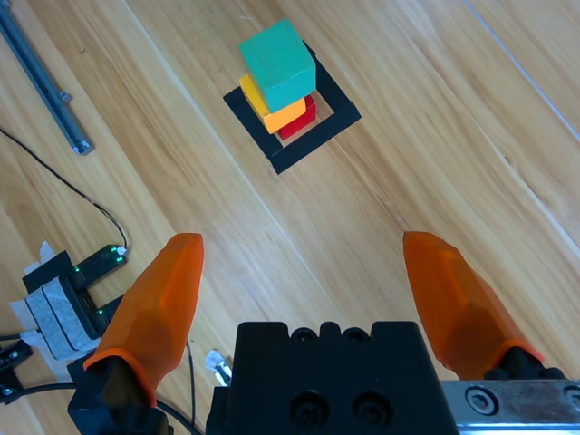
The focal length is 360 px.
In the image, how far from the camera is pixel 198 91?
0.371m

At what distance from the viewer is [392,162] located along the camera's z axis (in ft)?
1.148

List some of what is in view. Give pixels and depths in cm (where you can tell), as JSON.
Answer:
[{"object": "thin black cable", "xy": [72, 187]}, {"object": "grey metal rail", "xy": [40, 82], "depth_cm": 37.2}]

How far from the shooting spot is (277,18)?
371 millimetres

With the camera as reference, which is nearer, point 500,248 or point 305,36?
point 500,248

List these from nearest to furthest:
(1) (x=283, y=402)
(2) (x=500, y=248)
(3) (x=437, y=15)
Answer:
(1) (x=283, y=402) < (2) (x=500, y=248) < (3) (x=437, y=15)

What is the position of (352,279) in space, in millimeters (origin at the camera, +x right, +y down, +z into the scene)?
(60, 53, 345)

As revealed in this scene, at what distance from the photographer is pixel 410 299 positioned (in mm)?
340

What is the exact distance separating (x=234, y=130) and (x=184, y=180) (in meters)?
0.073

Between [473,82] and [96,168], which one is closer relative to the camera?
[473,82]

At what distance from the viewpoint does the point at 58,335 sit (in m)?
0.343

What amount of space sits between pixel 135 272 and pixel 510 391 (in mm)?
353

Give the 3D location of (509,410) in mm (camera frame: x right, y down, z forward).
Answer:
(45, 38, 71)

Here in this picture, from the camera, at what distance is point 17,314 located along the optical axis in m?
0.367

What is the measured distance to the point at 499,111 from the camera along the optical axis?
34.5cm

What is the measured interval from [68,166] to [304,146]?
252 millimetres

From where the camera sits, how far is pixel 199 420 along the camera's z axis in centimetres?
34.5

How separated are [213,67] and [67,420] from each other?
1.286 ft
